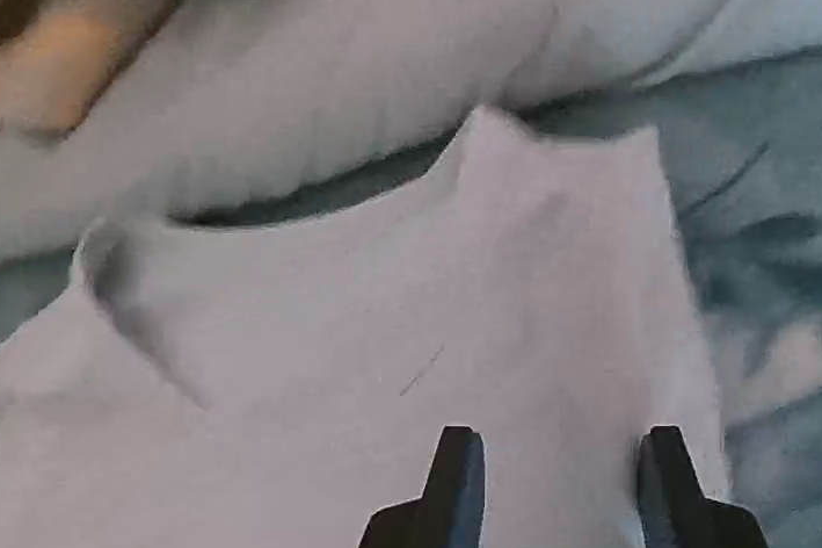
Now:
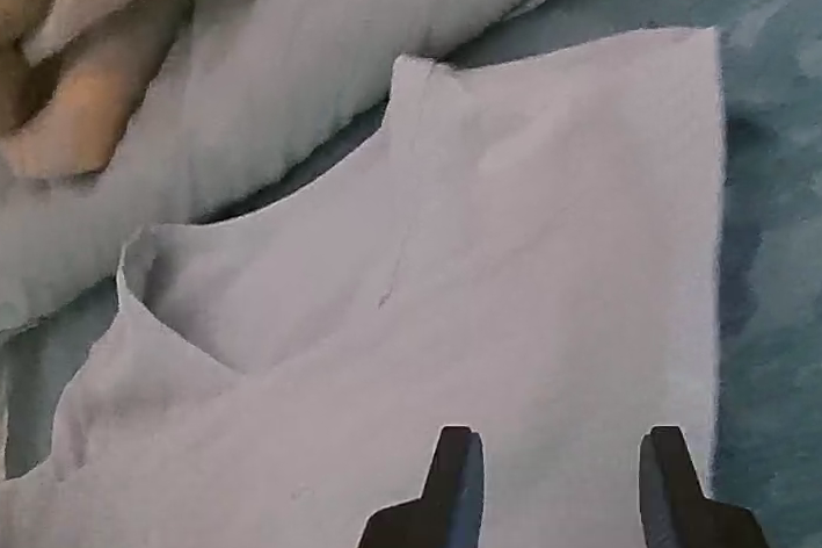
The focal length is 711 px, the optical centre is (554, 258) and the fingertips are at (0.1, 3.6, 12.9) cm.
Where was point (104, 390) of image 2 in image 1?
[35, 384]
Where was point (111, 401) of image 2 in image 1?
[43, 399]
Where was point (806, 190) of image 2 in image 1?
out of view
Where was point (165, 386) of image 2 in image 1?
[107, 394]
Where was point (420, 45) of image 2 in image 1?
[500, 94]
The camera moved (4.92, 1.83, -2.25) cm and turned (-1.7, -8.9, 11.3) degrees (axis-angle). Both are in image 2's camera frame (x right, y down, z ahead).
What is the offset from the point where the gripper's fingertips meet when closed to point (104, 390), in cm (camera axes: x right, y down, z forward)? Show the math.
In image 1: (35, 384)
Lens distortion: too large to triangulate
Depth by eye ≈ 27.7 cm
Right of the camera ≈ -20.8 cm
Down from the camera ≈ 6.1 cm
Offset = (right, down, depth) - fingertips = (-20.8, 6.1, 27.7) - (0.1, 3.6, 12.9) = (-20.9, 2.5, 14.8) cm
Would closing now pinch that exact spot? no
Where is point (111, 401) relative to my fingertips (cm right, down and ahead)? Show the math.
In image 1: (43, 399)
Lens distortion: too large to triangulate
Depth by eye ≈ 27.4 cm
Right of the camera ≈ -20.2 cm
Down from the camera ≈ 6.5 cm
Offset = (right, down, depth) - fingertips = (-20.2, 6.5, 27.4) - (0.1, 3.6, 12.9) = (-20.3, 2.9, 14.5) cm
Would closing now pinch that exact spot? no
